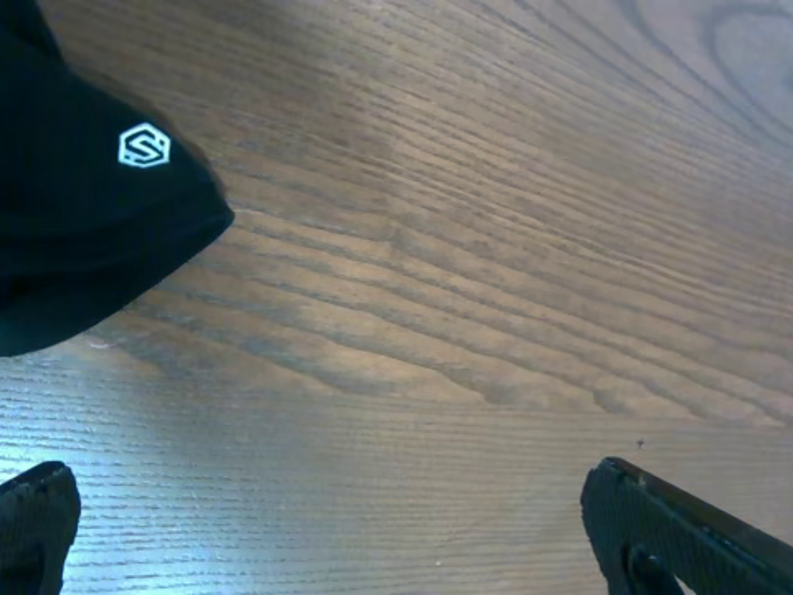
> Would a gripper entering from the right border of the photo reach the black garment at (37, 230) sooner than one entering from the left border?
no
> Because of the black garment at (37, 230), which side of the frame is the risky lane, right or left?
left
